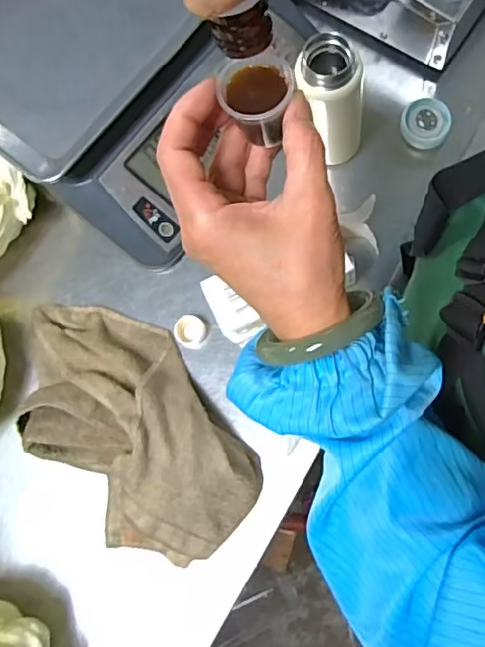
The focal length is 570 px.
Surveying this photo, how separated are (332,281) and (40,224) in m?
0.48

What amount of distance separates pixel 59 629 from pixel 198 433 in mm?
240

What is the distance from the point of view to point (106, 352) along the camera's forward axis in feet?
1.97

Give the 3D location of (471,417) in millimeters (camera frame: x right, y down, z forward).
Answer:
(163, 63, 383)

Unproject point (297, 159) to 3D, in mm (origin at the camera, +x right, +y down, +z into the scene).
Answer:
(29, -82, 269)

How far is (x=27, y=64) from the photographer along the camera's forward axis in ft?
1.92

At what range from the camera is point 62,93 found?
1.912 feet

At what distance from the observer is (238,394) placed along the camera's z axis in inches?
12.49

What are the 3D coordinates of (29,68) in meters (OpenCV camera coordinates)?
(-0.209, -0.262, 0.585)

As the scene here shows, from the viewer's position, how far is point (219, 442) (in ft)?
1.76

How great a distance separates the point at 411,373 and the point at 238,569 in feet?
1.11

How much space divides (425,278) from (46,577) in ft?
1.57

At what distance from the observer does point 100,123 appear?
0.58m

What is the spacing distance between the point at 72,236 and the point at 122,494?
28.7cm

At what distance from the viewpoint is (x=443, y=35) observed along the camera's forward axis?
57.0cm

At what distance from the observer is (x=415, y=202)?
1.936ft

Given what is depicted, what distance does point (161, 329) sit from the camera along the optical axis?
616 mm
